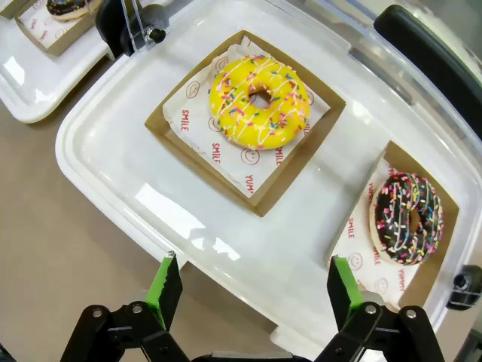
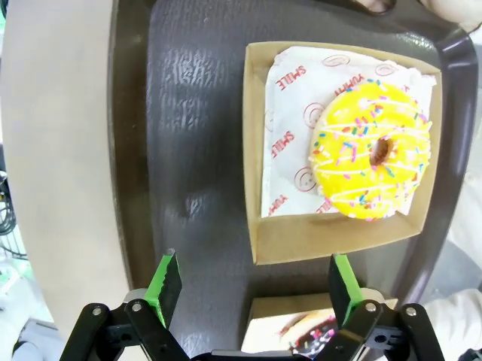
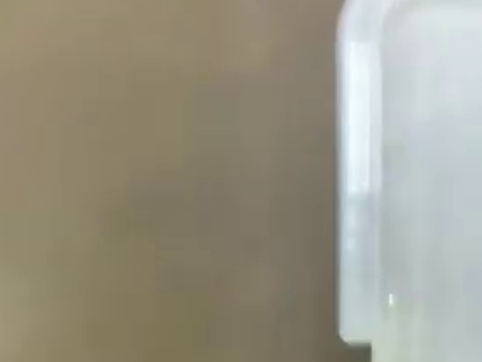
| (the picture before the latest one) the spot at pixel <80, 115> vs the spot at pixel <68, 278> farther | spot at pixel <68, 278> |
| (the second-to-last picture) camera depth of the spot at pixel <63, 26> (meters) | 0.289 |
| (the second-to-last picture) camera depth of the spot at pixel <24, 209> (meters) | 0.373 |
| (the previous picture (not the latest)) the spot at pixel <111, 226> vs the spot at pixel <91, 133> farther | spot at pixel <111, 226> |
